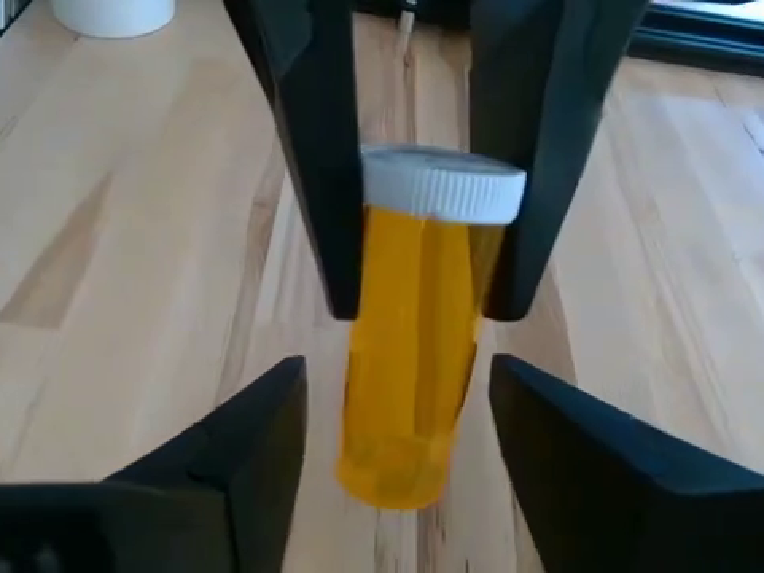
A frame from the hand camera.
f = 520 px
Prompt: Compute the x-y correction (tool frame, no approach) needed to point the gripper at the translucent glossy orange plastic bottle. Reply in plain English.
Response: 2mm to the right and 41mm up to line up with the translucent glossy orange plastic bottle.

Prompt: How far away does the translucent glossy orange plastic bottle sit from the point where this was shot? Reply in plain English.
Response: The translucent glossy orange plastic bottle sits about 82mm away.

